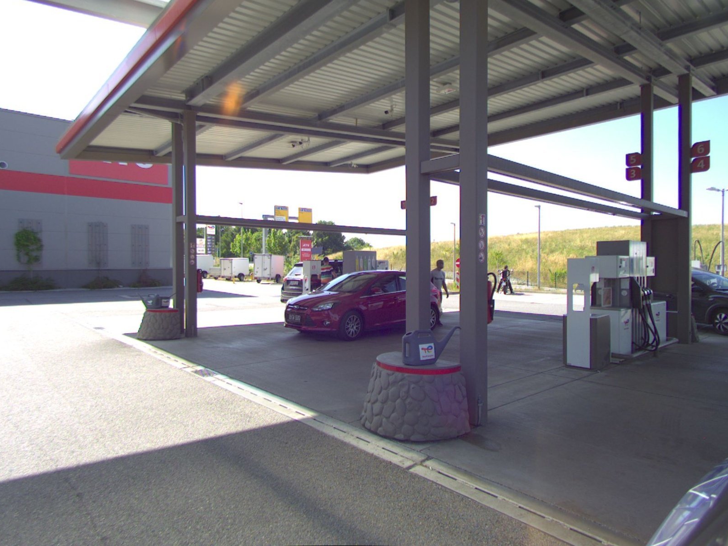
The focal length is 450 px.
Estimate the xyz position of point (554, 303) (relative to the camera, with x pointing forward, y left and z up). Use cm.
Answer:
(2027, -834, -129)

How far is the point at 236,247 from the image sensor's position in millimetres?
50592

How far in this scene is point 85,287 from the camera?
25.0 m

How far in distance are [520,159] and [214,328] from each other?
325 inches

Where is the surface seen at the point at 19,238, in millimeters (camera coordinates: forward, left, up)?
(22907, 18180, 1746)

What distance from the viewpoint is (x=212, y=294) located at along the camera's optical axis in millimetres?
23593

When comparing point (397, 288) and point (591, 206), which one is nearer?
point (591, 206)

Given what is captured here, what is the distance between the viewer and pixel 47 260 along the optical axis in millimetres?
23939

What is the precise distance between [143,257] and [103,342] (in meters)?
20.7

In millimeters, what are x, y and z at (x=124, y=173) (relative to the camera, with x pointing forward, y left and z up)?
(26569, 14480, 5829)

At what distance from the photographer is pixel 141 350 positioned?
788 cm

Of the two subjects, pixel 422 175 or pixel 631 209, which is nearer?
pixel 422 175

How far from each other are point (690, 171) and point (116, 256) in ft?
89.6

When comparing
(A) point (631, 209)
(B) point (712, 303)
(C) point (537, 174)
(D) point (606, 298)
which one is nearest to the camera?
(C) point (537, 174)

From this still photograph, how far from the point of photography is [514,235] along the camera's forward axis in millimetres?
65152

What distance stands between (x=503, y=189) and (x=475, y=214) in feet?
6.35

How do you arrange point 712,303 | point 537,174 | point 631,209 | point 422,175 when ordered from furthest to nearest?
point 712,303
point 631,209
point 537,174
point 422,175

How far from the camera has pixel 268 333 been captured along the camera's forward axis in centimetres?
1015

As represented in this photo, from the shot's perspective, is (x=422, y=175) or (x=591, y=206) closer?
(x=422, y=175)

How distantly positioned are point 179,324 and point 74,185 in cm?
2082

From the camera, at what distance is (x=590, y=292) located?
22.9 ft

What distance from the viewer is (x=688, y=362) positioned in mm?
7664

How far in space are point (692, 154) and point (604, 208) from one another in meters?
3.19
